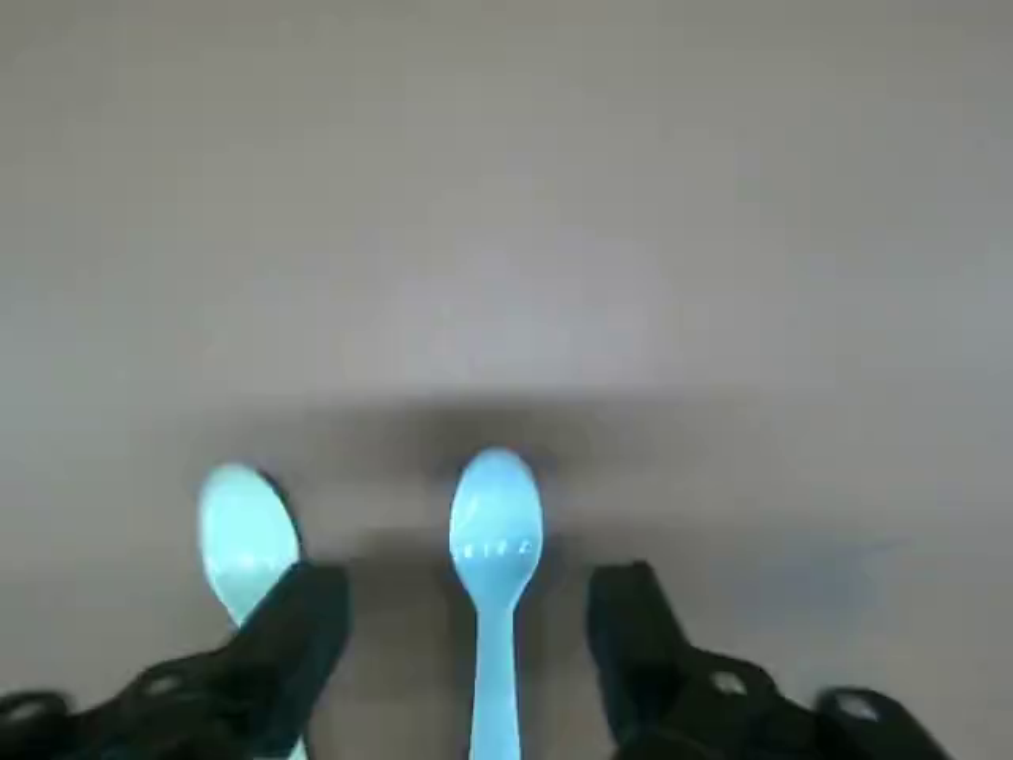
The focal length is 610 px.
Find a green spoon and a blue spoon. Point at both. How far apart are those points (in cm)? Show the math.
Green spoon: pixel (241, 532), depth ≈ 21.3 cm
Blue spoon: pixel (493, 545), depth ≈ 20.6 cm
Offset in the image plane ≈ 8.8 cm
Depth offset = 21.3 - 20.6 = 0.7 cm
Total distance = √(offset in the image plane² + depth offset²) = √(8.8² + 0.7²) = 8.8 cm
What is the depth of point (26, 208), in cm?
21.6
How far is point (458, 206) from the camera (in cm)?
21.9
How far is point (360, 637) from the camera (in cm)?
21.8
